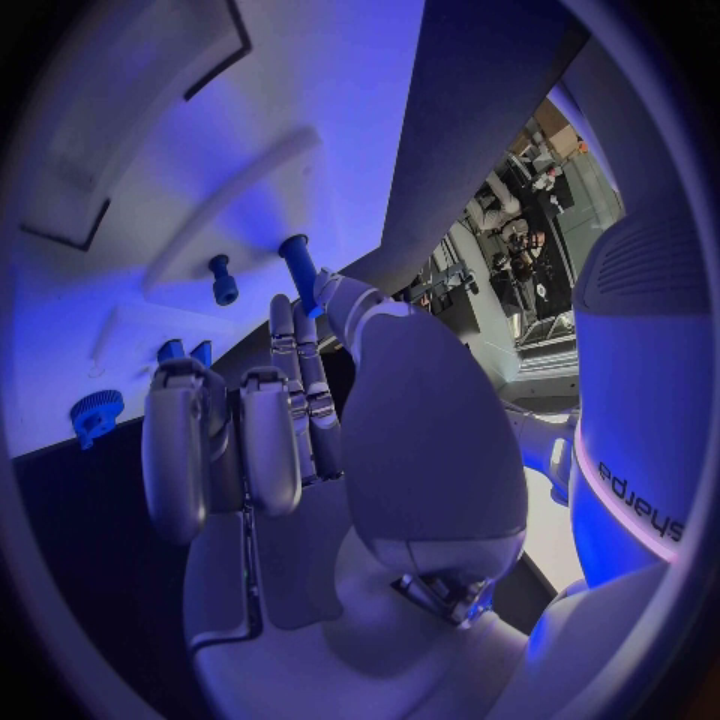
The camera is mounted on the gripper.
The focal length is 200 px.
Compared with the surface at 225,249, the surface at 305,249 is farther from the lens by 3.2 centimetres.
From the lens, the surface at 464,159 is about 13.9 centimetres away.
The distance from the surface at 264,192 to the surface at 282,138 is 2.2 centimetres.
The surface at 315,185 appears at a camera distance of 9.0 centimetres.
